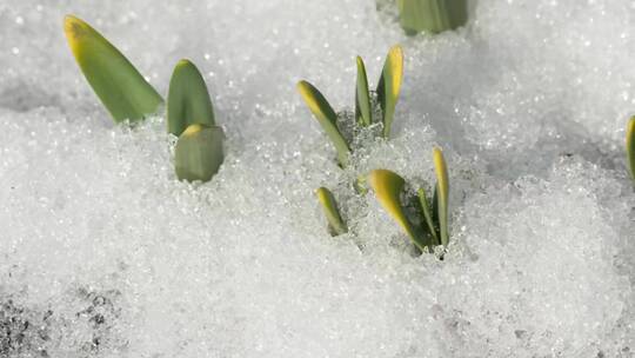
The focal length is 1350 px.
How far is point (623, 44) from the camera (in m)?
0.524
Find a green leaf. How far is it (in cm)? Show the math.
Pixel: (111, 73)
Opposite edges: (65, 18), (145, 115)
Apparent span = sqrt((145 - 65)**2 + (115 - 18)**2) = 126 px
Actual span ~ 4.7 cm
Distance = focal length * actual span / apparent span = 1350 * 4.7 / 126 = 50.4 cm
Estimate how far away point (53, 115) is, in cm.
54.7
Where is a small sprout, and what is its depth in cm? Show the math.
Pixel: (193, 125)
Opposite edges: (182, 60), (202, 180)
Apparent span = sqrt((202 - 182)**2 + (180 - 60)**2) = 122 px
Actual span ~ 4.5 cm
Distance = focal length * actual span / apparent span = 1350 * 4.5 / 122 = 49.8 cm
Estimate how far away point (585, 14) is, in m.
0.535
